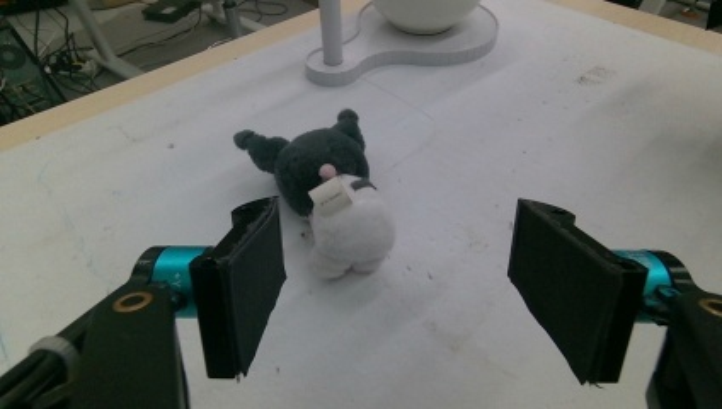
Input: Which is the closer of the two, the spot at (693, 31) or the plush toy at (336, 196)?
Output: the plush toy at (336, 196)
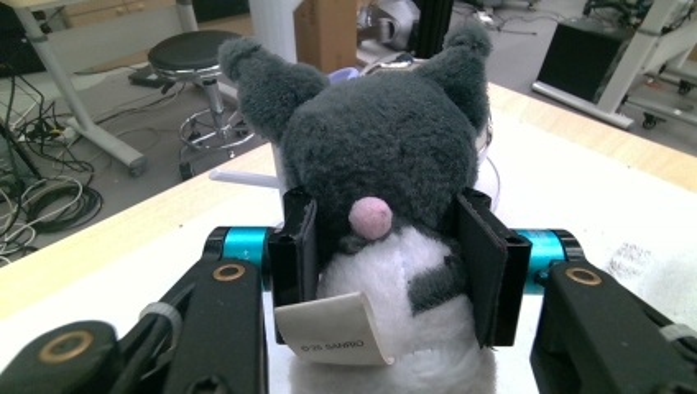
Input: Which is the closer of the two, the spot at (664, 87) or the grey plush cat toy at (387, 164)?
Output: the grey plush cat toy at (387, 164)
